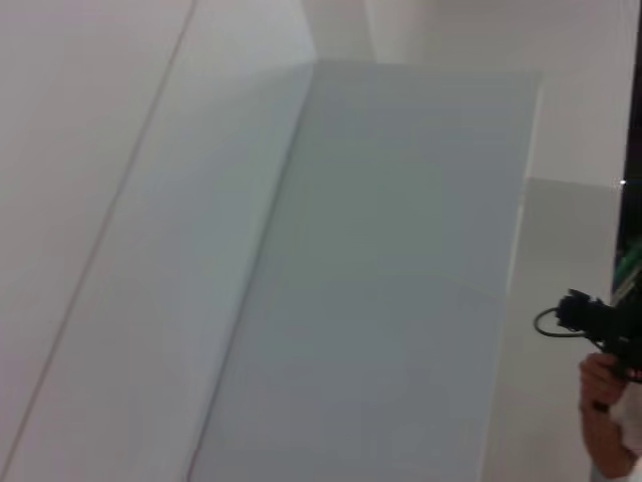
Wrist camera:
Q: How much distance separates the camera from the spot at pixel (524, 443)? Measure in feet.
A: 6.3 ft
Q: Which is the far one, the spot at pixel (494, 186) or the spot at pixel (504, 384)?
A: the spot at pixel (504, 384)
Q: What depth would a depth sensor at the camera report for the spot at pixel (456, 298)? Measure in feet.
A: 2.9 ft
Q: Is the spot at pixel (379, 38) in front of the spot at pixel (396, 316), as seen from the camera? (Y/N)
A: N
